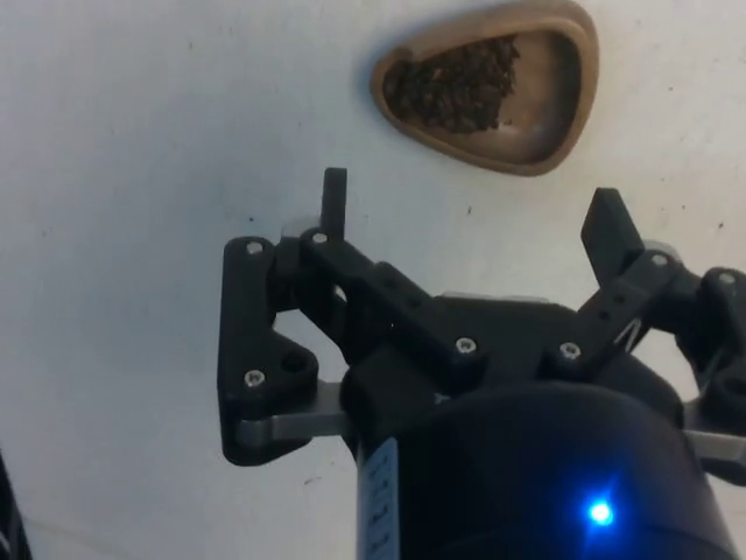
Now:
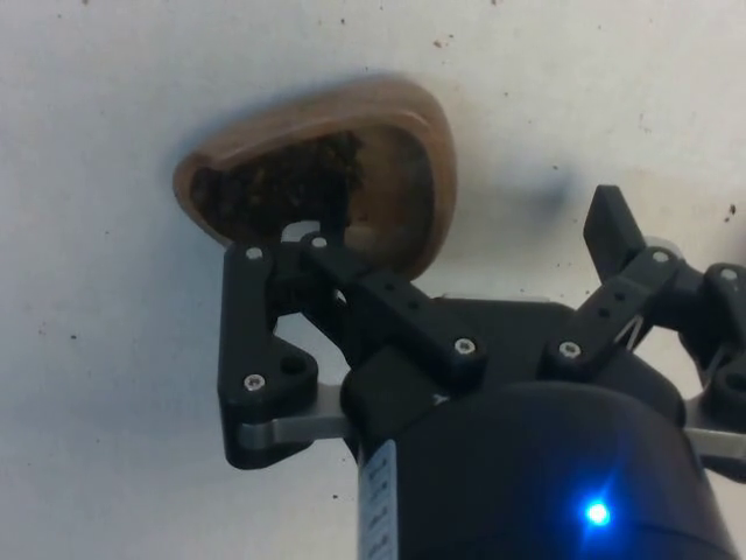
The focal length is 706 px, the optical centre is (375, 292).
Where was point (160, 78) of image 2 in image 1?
out of view
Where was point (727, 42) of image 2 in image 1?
out of view
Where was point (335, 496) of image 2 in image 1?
hidden
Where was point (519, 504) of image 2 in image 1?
on the gripper
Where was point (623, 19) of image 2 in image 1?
out of view
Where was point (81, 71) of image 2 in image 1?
out of view
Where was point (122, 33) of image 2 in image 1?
out of view
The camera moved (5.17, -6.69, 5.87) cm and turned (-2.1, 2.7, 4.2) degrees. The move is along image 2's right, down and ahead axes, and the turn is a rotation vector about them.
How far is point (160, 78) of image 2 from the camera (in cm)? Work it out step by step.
Match in image 1: out of view, so can't triangulate
Depth by eye ≈ 23.4 cm
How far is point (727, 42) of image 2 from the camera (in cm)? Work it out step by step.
Match in image 1: out of view, so can't triangulate
Depth by eye ≈ 22.0 cm
